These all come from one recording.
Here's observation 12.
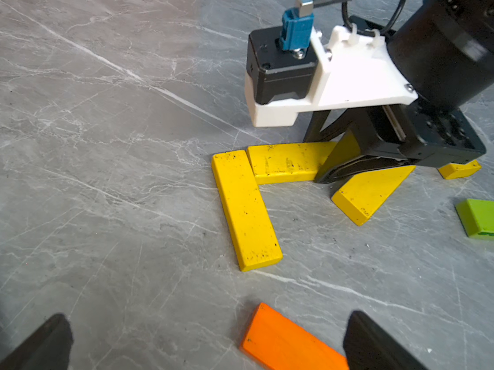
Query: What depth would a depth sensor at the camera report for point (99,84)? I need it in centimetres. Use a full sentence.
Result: From the look of it, point (99,84) is 28.1 centimetres from the camera.
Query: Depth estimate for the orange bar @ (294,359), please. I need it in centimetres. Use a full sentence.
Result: Relative to the camera, the orange bar @ (294,359) sits at a depth of 19.1 centimetres.
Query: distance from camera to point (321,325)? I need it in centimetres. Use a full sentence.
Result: The picture puts point (321,325) at a depth of 21.7 centimetres.
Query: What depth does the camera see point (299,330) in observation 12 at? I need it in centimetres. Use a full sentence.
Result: The camera is separated from point (299,330) in observation 12 by 19.9 centimetres.
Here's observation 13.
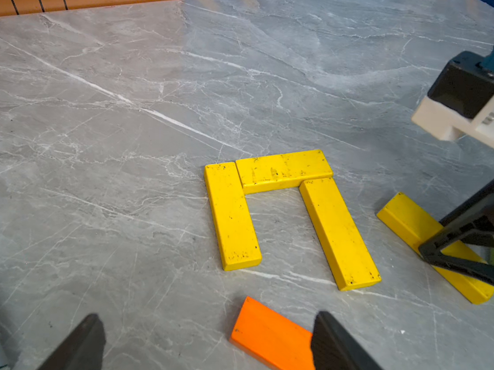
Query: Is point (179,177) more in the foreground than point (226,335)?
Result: No.
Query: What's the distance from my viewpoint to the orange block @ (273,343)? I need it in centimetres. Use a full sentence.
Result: From the lens, the orange block @ (273,343) is about 20.9 centimetres away.
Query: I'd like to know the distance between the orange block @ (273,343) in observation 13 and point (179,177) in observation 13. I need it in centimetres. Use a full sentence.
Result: The distance separating the orange block @ (273,343) in observation 13 and point (179,177) in observation 13 is roughly 15.2 centimetres.
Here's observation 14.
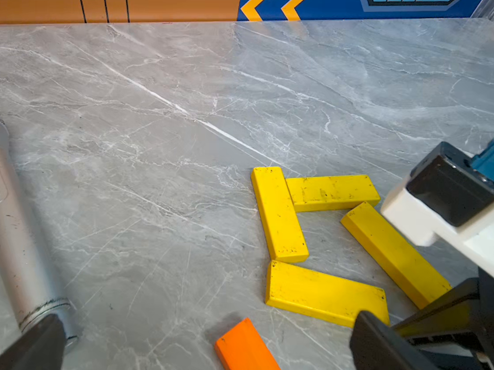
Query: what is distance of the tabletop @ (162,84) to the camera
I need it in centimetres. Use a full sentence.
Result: The range from the camera to the tabletop @ (162,84) is 37.8 centimetres.
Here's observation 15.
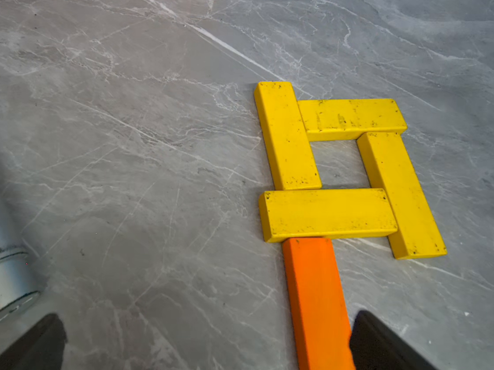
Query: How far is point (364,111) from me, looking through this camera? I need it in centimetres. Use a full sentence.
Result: The picture puts point (364,111) at a depth of 25.5 centimetres.
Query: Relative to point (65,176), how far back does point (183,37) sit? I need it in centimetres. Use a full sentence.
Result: Point (183,37) is farther from the camera than point (65,176) by 7.3 centimetres.
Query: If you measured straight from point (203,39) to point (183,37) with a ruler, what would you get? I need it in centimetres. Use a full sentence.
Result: The segment joining point (203,39) and point (183,37) has a length of 2.0 centimetres.
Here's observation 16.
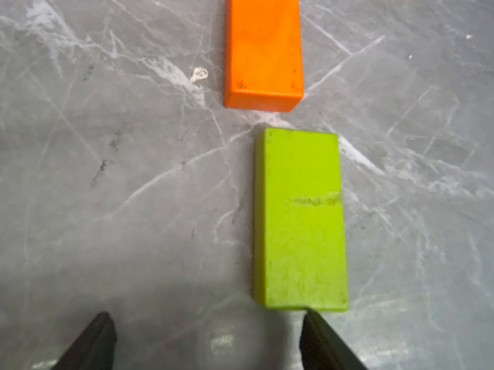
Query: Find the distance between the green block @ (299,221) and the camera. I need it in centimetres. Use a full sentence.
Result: From the viewpoint of this photo, the green block @ (299,221) is 10.6 centimetres away.
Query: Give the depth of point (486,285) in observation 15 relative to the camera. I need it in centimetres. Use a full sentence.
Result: The distance from the camera to point (486,285) in observation 15 is 23.7 centimetres.
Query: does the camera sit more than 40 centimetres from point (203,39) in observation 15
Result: No.
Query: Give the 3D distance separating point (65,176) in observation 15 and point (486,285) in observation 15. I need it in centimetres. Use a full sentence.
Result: The vector from point (65,176) in observation 15 to point (486,285) in observation 15 has a length of 30.0 centimetres.
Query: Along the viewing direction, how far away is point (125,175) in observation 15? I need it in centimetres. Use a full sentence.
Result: The camera depth at point (125,175) in observation 15 is 19.8 centimetres.
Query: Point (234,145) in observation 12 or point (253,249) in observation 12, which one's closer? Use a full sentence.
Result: Depth-wise, of point (253,249) in observation 12 and point (234,145) in observation 12, the nearer is point (253,249) in observation 12.
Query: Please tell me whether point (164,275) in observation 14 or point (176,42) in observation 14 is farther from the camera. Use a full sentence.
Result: Comparing point (164,275) in observation 14 with point (176,42) in observation 14, the object at greater depth is point (176,42) in observation 14.
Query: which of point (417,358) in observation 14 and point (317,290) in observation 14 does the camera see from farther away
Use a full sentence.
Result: When point (417,358) in observation 14 and point (317,290) in observation 14 are compared by camera distance, the farther is point (317,290) in observation 14.
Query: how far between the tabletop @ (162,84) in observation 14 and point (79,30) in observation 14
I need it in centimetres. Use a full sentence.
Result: Taking depth into account, the tabletop @ (162,84) in observation 14 and point (79,30) in observation 14 are 18.1 centimetres apart.
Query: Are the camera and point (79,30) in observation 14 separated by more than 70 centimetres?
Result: No.
